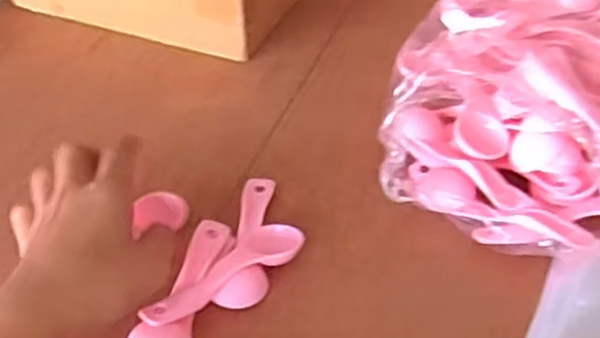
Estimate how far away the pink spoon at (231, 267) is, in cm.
44.5
